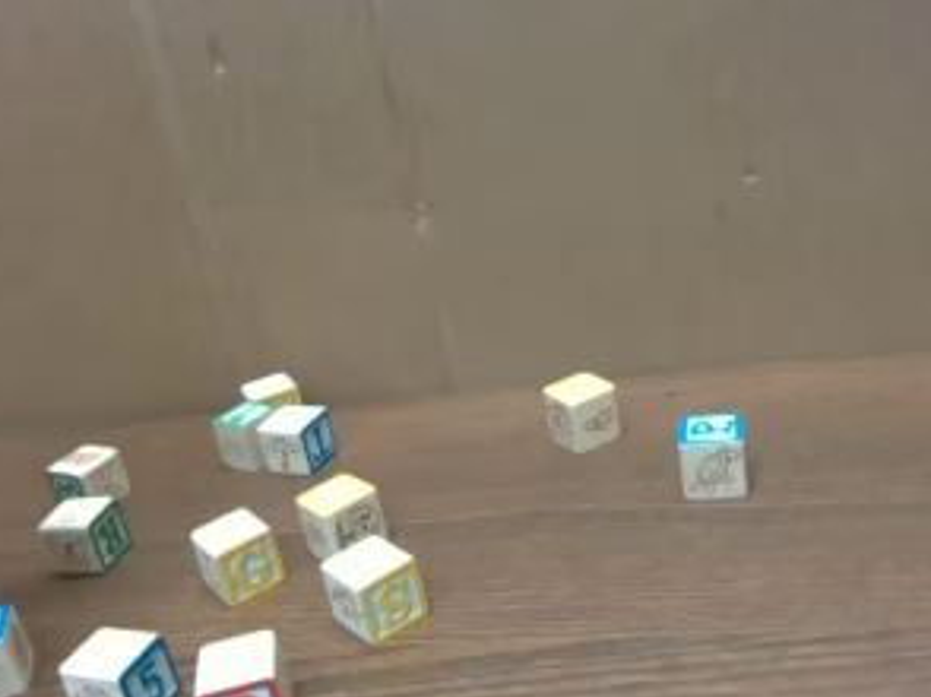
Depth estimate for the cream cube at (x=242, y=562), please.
0.476 m
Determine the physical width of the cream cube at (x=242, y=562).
0.036 m
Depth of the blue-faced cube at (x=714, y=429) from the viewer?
0.482 m
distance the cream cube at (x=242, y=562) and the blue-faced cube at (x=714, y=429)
0.228 m
